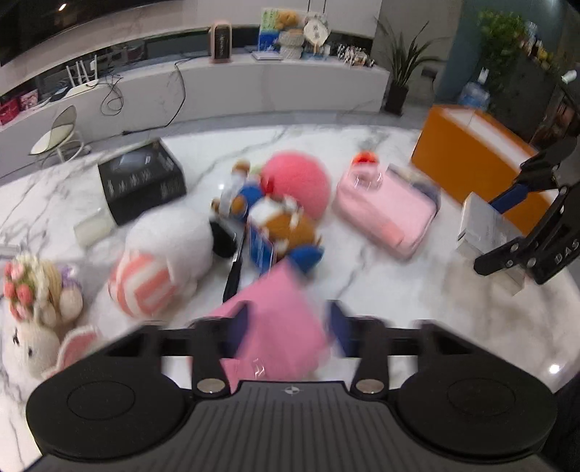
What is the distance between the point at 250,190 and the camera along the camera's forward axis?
0.270 metres

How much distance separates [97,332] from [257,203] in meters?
0.202

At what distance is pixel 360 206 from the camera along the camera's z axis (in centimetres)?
29.6

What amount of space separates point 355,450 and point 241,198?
0.250 meters

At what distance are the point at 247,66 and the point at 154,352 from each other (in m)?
1.386

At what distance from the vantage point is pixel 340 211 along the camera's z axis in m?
0.312

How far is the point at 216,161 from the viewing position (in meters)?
0.371

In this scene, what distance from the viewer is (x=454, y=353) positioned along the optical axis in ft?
0.239

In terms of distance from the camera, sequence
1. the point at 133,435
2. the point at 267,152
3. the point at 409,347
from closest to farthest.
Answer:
1. the point at 133,435
2. the point at 409,347
3. the point at 267,152

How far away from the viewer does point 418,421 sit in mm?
43

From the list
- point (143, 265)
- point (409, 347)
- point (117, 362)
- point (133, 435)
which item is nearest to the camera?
point (133, 435)

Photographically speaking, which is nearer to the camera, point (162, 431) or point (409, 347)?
point (162, 431)

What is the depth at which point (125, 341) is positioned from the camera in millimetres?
75

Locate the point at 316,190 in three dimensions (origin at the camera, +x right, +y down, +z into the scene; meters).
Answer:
(0.030, -0.055, 0.294)

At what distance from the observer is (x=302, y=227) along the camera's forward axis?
24.9 cm

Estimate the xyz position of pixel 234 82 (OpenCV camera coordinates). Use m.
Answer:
(-0.273, -0.786, 1.168)

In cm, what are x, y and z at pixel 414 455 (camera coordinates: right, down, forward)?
(2.3, 3.9, 3.4)

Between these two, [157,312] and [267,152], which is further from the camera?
[267,152]

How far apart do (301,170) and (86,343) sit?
281 mm

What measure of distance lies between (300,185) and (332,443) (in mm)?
263

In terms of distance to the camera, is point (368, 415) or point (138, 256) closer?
point (368, 415)

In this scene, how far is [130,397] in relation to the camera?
4.7 cm

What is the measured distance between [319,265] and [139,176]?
23.0 cm
